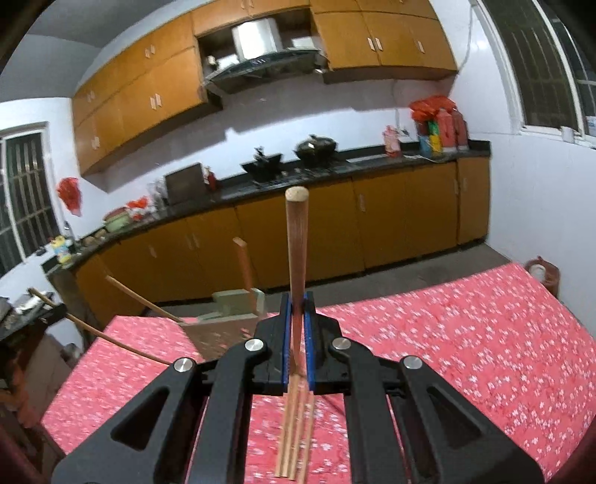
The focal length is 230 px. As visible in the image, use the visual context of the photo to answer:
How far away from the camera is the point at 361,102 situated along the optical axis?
1649 millimetres

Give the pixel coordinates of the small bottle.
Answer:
(63, 248)

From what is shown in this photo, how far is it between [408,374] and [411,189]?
1.539m

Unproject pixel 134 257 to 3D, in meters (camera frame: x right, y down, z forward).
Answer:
(-1.381, 0.128, 1.583)

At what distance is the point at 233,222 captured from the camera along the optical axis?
1469 mm

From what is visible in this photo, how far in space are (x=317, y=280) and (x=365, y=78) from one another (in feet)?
5.632

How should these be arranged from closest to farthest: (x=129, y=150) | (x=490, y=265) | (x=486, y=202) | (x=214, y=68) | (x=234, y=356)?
(x=234, y=356)
(x=490, y=265)
(x=486, y=202)
(x=214, y=68)
(x=129, y=150)

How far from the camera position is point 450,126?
1.329 meters

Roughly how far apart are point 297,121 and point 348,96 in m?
0.498

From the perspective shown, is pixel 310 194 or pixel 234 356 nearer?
pixel 234 356

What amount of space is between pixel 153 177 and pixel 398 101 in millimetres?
2421

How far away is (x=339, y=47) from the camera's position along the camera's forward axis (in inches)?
46.22

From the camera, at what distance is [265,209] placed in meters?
1.436

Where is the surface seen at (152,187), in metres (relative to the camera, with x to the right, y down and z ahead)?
(-1.378, -0.516, 1.824)

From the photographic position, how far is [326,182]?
136.7cm

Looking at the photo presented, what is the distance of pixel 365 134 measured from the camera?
1.752 meters

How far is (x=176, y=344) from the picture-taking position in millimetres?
443

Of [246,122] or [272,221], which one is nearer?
[272,221]
